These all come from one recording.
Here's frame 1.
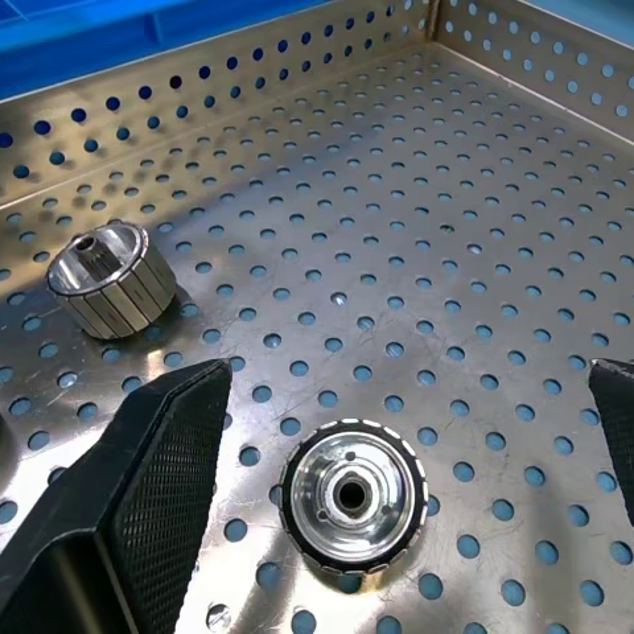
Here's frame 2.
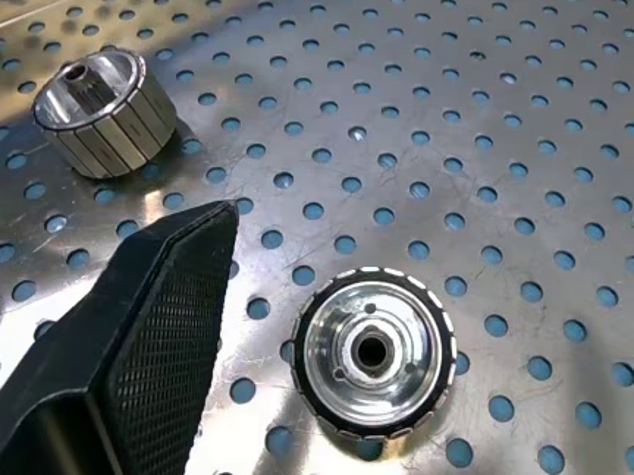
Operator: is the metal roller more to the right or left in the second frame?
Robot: left
